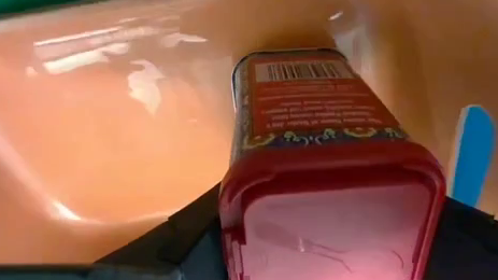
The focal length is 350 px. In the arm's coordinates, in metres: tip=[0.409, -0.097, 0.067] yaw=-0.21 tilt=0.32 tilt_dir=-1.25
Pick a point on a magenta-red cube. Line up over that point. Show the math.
Magenta-red cube: at (322, 151)
Spot straight below the gripper: (322, 191)
Offset right in the image: about -0.008 m
Offset up in the image: about 0.035 m
Image right, in the arm's axes = (cos(yaw), sin(yaw)) = (cos(-0.21), sin(-0.21)) = (0.978, -0.208)
Image up, in the arm's axes = (-sin(yaw), cos(yaw)) = (0.208, 0.978)
Move = offset right * image right + offset up * image up = -0.008 * (0.978, -0.208) + 0.035 * (0.208, 0.978) = (-0.001, 0.036) m
Target = tip + move = (0.409, -0.097) + (-0.001, 0.036) = (0.408, -0.061) m
Distance to move = sqrt((-0.001)^2 + 0.036^2) = 0.036 m
Lined up before the move (within 0.02 m)? 0.036 >= 0.02, so no
